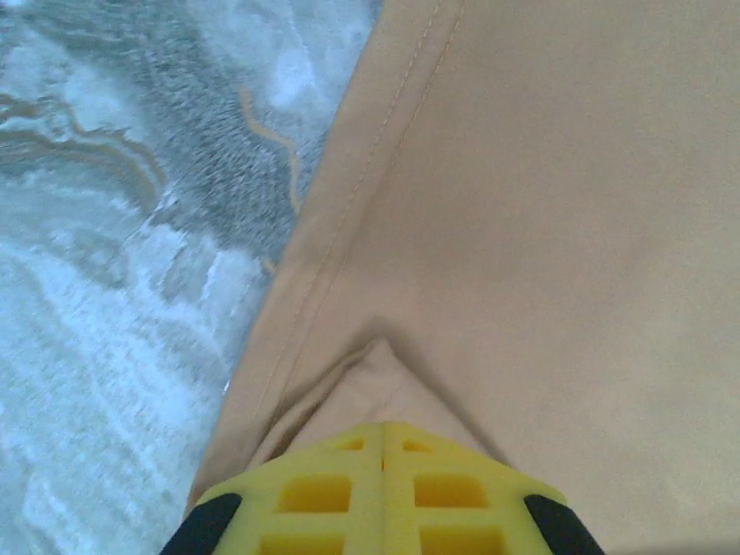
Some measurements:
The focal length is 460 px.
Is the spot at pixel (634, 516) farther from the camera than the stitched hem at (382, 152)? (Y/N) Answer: Y
